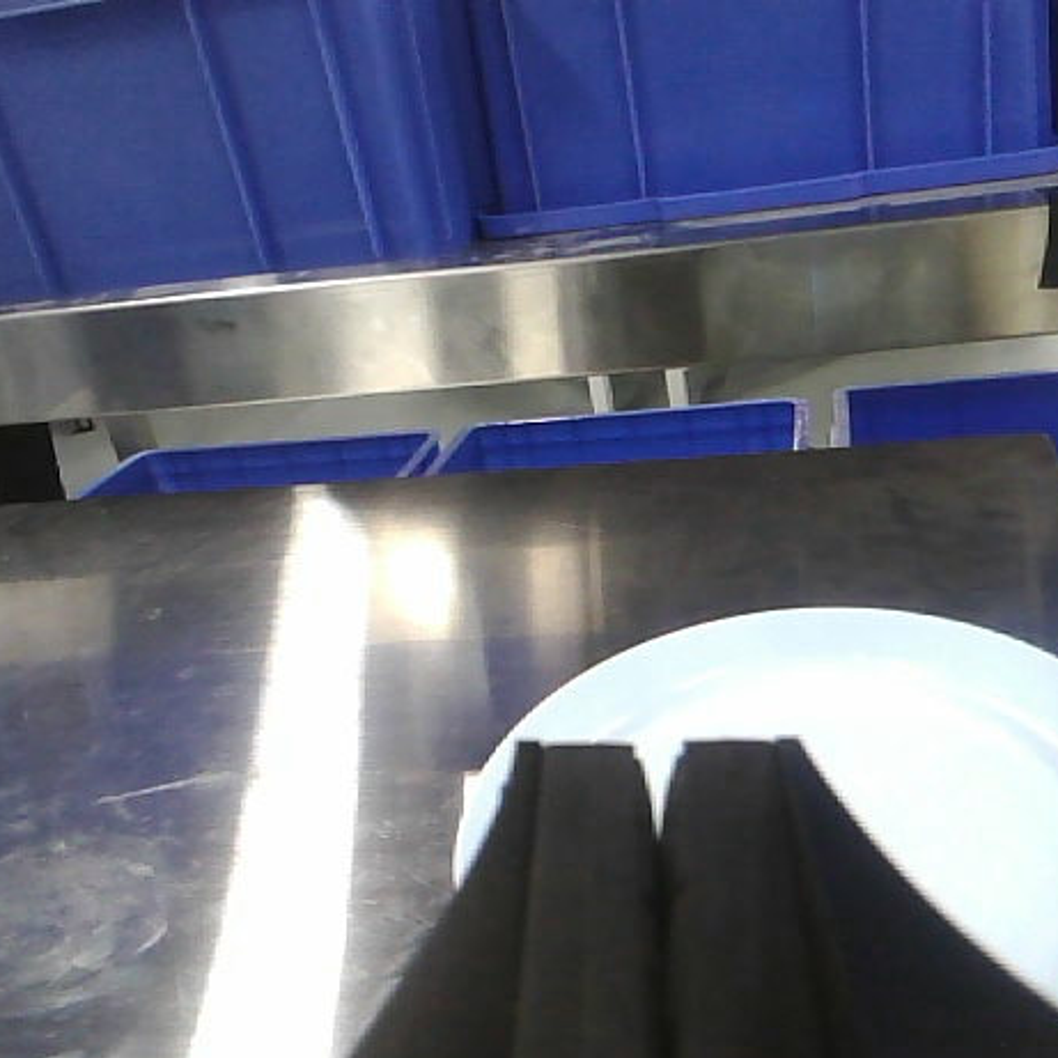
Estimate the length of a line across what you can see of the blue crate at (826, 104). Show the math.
Actual size ≈ 32.8 cm
Edges: (490, 118), (1047, 95)
Apparent size = √((1047 - 490)² + (118 - 95)²) = 557 px
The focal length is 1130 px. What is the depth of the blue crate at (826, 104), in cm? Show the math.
Distance from the camera = focal length · actual size / apparent size = 1130 · 32.8 / 557 = 66.5 cm
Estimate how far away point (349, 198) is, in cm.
60.6
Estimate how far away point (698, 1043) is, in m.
0.07
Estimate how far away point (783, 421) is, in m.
1.22
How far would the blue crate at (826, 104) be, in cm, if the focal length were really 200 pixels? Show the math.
Distance from the camera = focal length · actual size / apparent size = 200 · 32.8 / 557 = 11.8 cm
